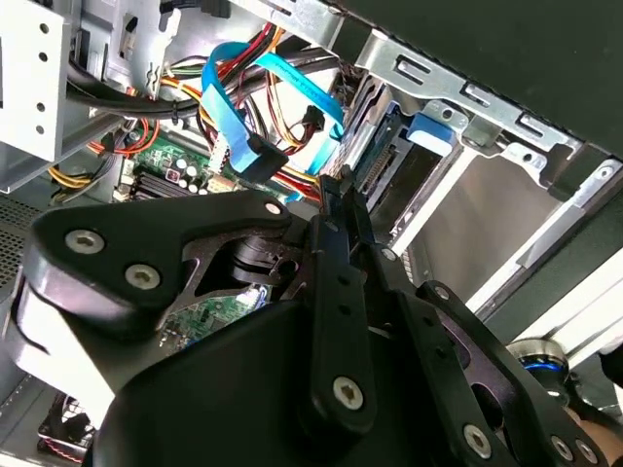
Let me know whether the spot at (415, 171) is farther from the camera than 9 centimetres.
Yes

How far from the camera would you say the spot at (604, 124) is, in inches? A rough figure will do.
5 inches.

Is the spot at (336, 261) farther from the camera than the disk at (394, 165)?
No

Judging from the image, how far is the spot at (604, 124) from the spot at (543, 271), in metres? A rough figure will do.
It comes to 0.06 metres.

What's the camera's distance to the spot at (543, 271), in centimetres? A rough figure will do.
It's about 15 centimetres away.

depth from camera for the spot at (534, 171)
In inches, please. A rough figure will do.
I'd say 6 inches.

